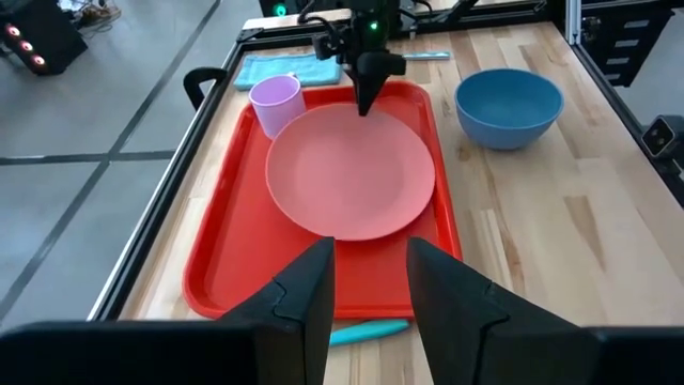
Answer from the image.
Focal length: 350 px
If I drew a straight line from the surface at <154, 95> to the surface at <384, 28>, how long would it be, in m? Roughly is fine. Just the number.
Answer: 2.46
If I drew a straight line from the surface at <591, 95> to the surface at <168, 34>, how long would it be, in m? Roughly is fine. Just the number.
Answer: 3.47
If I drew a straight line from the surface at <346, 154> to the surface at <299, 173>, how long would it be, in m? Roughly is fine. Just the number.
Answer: 0.08
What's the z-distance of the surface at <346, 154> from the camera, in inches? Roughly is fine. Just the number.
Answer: 22
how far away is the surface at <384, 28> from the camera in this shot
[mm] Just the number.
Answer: 511
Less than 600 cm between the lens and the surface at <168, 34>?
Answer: yes
